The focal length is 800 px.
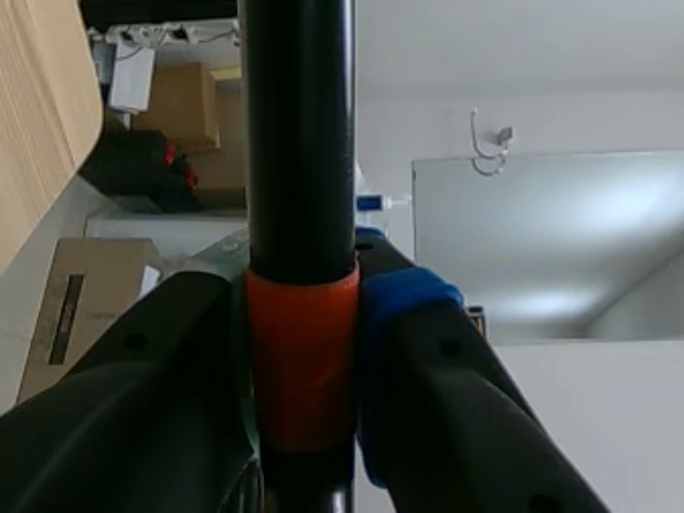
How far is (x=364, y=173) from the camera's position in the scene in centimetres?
264.7

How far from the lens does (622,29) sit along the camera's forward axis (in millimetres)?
2214

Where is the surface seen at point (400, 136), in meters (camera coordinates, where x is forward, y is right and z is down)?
(2.656, 0.199, -0.403)

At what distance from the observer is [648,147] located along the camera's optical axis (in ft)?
8.30

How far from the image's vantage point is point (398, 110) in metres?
2.67

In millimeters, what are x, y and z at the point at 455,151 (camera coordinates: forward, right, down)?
(2621, 379, -352)

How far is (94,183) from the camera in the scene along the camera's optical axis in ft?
7.45

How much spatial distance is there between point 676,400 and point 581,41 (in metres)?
1.12

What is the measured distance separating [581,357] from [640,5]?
1.06 meters

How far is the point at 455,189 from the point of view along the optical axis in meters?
2.60

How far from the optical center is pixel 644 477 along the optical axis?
7.627 feet

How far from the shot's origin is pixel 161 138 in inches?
84.41

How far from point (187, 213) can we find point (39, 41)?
198.8cm

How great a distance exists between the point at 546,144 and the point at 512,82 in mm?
236

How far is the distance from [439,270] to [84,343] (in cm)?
113.2

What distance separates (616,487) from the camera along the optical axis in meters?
2.33

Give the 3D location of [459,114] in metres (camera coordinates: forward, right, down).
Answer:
(2.644, 0.397, -0.478)
